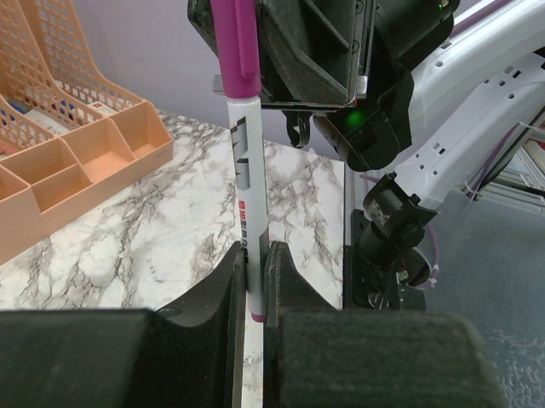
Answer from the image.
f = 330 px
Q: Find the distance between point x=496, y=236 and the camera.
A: 26.1 inches
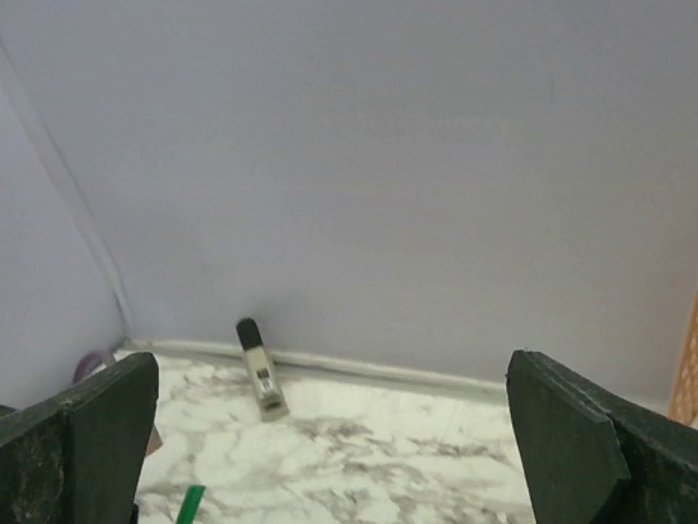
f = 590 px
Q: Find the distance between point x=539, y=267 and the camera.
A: 23.1 inches
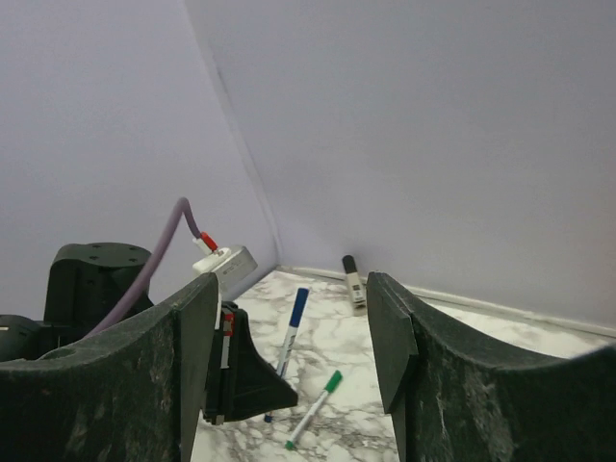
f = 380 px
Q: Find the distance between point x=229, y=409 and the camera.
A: 13.3 inches
